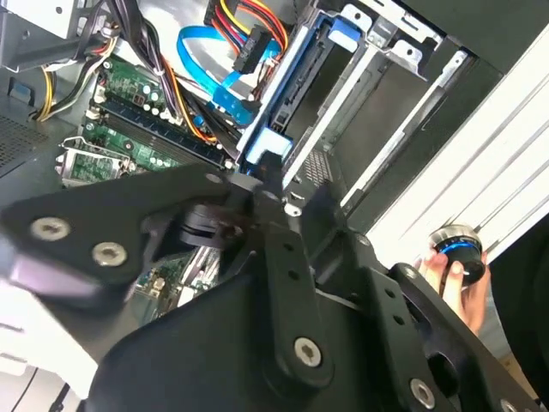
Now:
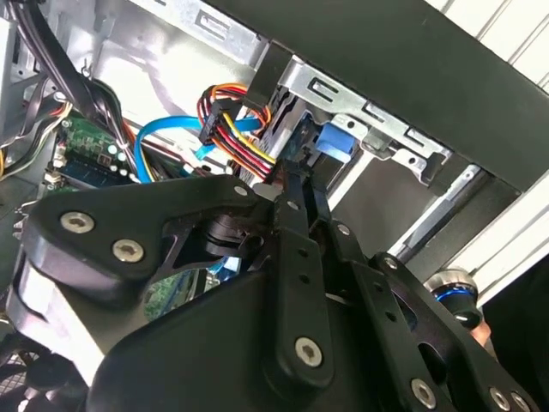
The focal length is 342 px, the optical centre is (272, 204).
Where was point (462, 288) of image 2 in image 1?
[467, 242]
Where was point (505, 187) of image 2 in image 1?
[489, 69]
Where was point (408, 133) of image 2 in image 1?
[405, 17]
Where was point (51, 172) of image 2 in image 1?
[93, 107]
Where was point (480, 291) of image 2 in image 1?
[485, 249]
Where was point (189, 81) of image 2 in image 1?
hidden
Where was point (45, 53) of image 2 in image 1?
out of view
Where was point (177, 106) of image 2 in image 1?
[205, 53]
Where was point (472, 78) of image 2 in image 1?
out of view
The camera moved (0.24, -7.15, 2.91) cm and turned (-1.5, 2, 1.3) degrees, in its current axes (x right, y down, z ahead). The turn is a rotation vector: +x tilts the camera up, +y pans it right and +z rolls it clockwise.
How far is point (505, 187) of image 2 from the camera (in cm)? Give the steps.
In image 1: (489, 69)
Lens distortion: small
Corrected for the turn = (489, 69) rotated by (1.5, -2, -1.3) degrees = (472, 57)
Shift in y = 57 - 187 = -130 px
Pixels from centre = 57 - 204 = -147 px
Depth = (focal length * move down - pixels from centre * move ahead) / shift = (342 * (-7.15) - (-147) * 2.91) / (-130) = (-2445.3 - (-427.77)) / (-130) = -2017.53 / (-130) = 15.5 cm
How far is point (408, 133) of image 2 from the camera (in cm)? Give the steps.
In image 1: (405, 17)
Lens distortion: small
Corrected for the turn = (405, 17) rotated by (1.5, -2, -1.3) degrees = (389, 5)
Shift in y = 5 - 133 = -128 px
Pixels from centre = 5 - 204 = -199 px
Depth = (focal length * move down - pixels from centre * move ahead) / shift = (342 * (-7.15) - (-199) * 2.91) / (-128) = (-2445.3 - (-579.09)) / (-128) = -1866.21 / (-128) = 14.6 cm
